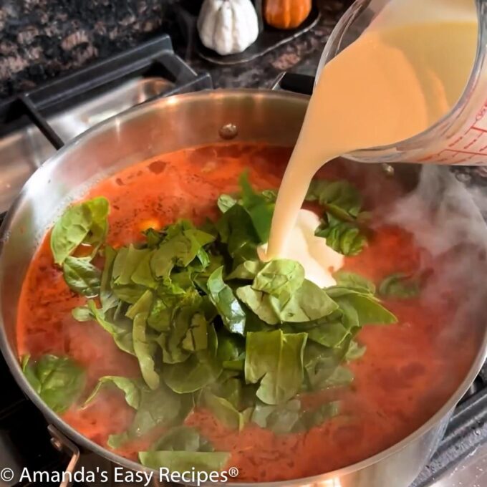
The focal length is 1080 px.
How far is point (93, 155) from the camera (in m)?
0.73
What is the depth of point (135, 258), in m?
0.67
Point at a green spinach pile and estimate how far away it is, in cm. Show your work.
Position in the image: (215, 320)
Endpoints: (26, 357), (410, 294)
Apparent span = sqrt((410 - 26)**2 + (357 - 294)**2) = 389 px
Physical span ~ 23.0 cm
Distance from the camera = focal length * physical span / apparent span = 1080 * 23.0 / 389 = 63.9 cm
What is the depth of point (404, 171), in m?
0.73
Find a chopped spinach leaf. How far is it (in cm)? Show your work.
Position in the image: (80, 228)
Endpoints: (52, 254), (107, 202)
Apparent span = sqrt((107 - 52)**2 + (254 - 202)**2) = 76 px
Physical span ~ 5.0 cm
Distance from the camera = focal length * physical span / apparent span = 1080 * 5.0 / 76 = 71.1 cm
